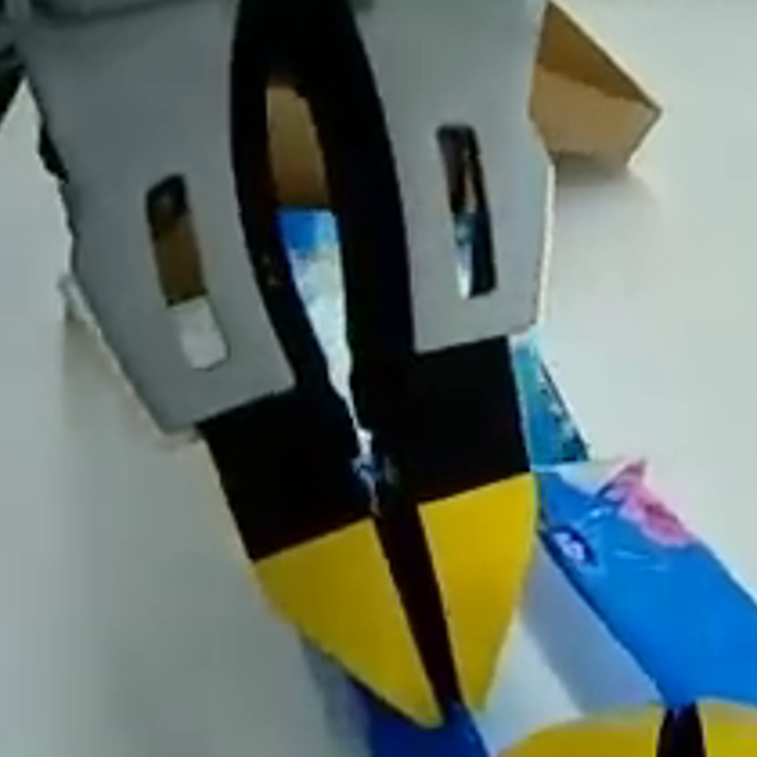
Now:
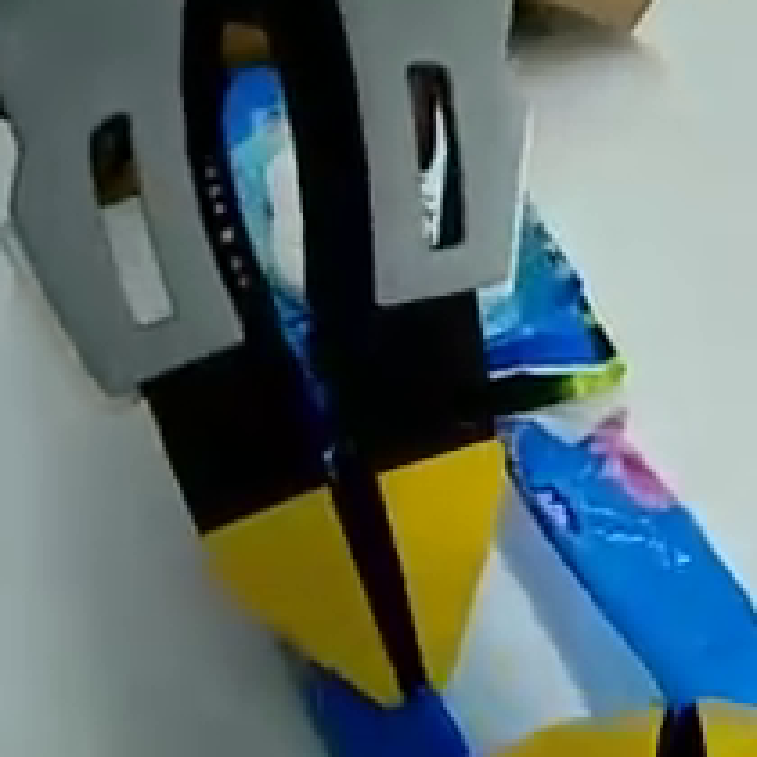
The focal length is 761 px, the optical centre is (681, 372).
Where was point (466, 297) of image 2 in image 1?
moved
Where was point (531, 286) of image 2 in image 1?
[542, 439]
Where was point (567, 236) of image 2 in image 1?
[568, 372]
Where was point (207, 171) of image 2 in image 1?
moved
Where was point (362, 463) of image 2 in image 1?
moved
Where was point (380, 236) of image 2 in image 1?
moved
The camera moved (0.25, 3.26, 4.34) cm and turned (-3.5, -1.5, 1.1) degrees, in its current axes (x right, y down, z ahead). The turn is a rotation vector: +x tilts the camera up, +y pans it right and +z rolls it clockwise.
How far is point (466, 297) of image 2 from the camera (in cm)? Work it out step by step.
In image 1: it moved, so can't triangulate
Depth by eye ≈ 10.3 cm
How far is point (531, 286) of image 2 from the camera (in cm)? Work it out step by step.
In image 1: (542, 439)
Lens distortion: small
Without the rotation = (542, 439) rotated by (3.5, 1.5, -1.1) degrees = (564, 395)
Disparity in y = 395 − 286 = 109 px
Pixels from centre = 395 − 372 = 23 px
Depth = (focal length × move down − pixels from centre × move ahead) ÷ disparity = (761 × 3.26 − 23 × 4.34) ÷ 109 = (2480.86 − 99.82) ÷ 109 = 2381.04 ÷ 109 = 21.8 cm
